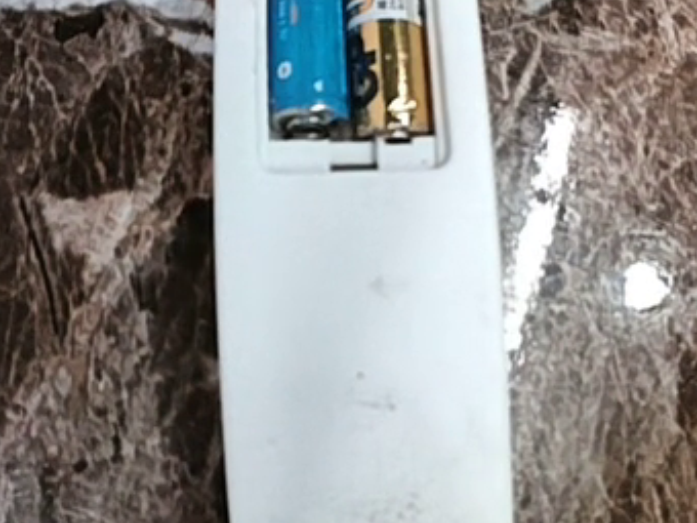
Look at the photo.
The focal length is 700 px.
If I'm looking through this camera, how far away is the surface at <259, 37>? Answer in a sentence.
Its depth is about 0.087 meters.
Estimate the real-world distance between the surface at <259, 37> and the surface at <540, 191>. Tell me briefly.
Straight line: 0.052 meters.
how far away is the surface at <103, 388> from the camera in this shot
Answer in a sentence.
I'd say 0.098 meters.
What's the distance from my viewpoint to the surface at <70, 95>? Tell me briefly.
0.103 meters.
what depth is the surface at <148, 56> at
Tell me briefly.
0.105 meters from the camera.
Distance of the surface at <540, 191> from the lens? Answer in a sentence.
I'd estimate 0.111 meters.
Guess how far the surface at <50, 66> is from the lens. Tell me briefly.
About 0.103 meters.
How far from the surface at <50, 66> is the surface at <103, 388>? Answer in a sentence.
It comes to 0.051 meters.
